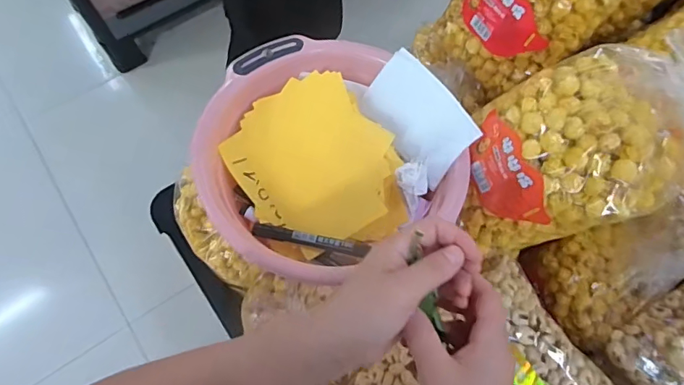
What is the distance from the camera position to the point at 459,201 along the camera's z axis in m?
0.496

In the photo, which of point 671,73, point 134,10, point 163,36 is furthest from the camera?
point 163,36

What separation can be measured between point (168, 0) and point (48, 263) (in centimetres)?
142.9

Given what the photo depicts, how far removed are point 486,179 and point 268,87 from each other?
262 millimetres

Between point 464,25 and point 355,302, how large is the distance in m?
0.412

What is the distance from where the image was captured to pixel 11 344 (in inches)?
83.78

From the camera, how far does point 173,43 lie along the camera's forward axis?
5.697ft

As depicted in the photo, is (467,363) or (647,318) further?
(647,318)

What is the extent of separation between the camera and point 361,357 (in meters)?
0.331

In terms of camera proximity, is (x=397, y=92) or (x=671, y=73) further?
(x=397, y=92)

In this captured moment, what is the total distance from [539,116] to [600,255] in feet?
0.833

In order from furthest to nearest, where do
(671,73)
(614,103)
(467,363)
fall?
(614,103) → (671,73) → (467,363)

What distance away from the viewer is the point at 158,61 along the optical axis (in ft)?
5.750

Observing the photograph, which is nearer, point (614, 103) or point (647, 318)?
point (614, 103)

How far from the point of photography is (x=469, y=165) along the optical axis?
503 mm

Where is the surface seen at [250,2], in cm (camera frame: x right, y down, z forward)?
(-17.6, -36.6, 93.3)

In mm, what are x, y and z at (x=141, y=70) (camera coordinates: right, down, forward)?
(-719, -437, 1739)

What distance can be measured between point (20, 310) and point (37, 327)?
10.8 centimetres

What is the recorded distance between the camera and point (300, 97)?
0.556 meters

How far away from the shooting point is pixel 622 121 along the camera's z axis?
444mm

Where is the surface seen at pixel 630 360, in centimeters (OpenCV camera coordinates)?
(31.9, 18.6, 53.5)

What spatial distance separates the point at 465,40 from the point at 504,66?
0.193ft

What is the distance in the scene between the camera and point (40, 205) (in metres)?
2.191
